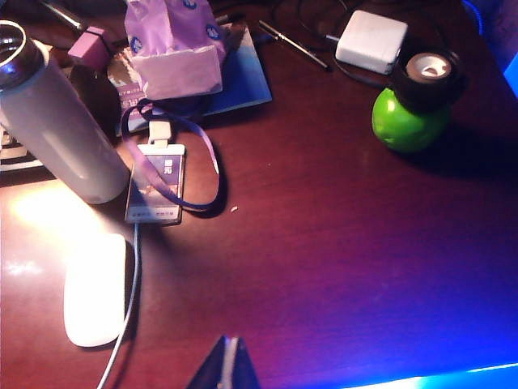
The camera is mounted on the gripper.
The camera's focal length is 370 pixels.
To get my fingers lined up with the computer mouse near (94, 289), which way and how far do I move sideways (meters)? left: 0.164 meters
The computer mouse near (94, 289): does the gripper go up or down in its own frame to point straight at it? down
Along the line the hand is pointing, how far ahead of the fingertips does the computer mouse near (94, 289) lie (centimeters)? 21.0 centimeters
